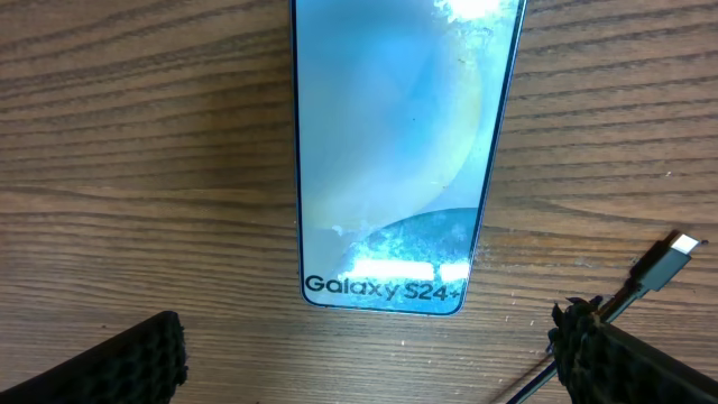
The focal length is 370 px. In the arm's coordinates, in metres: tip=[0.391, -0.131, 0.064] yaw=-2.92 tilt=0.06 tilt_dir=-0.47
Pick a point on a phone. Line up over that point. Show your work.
Phone: pixel (395, 157)
Where the gripper would land: (365, 223)
Error right in the picture: about 0.010 m
Error up in the picture: about 0.028 m
Picture right, in the arm's axes = (cos(yaw), sin(yaw)) = (cos(-2.92), sin(-2.92)) = (-0.976, -0.220)
Picture up, in the arm's axes = (-sin(yaw), cos(yaw)) = (0.220, -0.976)
Move = error right * picture right + error up * picture up = 0.010 * (-0.976, -0.220) + 0.028 * (0.220, -0.976) = (-0.004, -0.030) m
Target = tip + move = (0.391, -0.131) + (-0.004, -0.030) = (0.387, -0.161) m
Distance to move = sqrt((-0.004)^2 + (-0.030)^2) = 0.030 m
Already lined up (within 0.02 m)? 0.030 >= 0.02, so no
